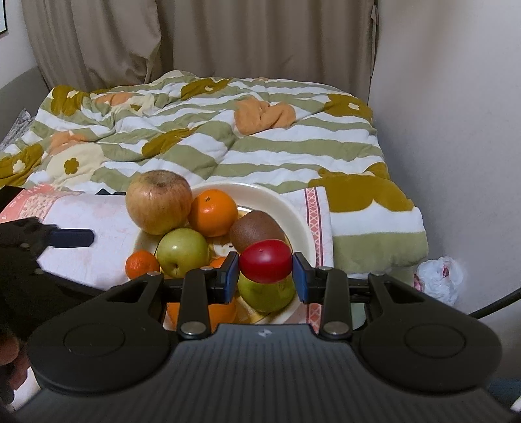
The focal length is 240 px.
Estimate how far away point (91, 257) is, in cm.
26.6
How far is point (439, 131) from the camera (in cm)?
58.2
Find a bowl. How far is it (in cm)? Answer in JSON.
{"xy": [250, 197], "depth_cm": 31.0}
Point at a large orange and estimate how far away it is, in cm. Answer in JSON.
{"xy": [214, 212], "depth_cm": 26.4}
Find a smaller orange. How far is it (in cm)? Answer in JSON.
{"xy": [142, 262], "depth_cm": 21.0}
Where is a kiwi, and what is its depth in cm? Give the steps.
Location: (256, 226)
Endpoints: (229, 236), (277, 223)
Size in pixels = √((277 − 229)² + (236 − 223)²) = 50 px
Real size ≈ 5.4 cm
Distance = focal length × real size / size in pixels = 240 × 5.4 / 50 = 25.9 cm
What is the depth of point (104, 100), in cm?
91.0
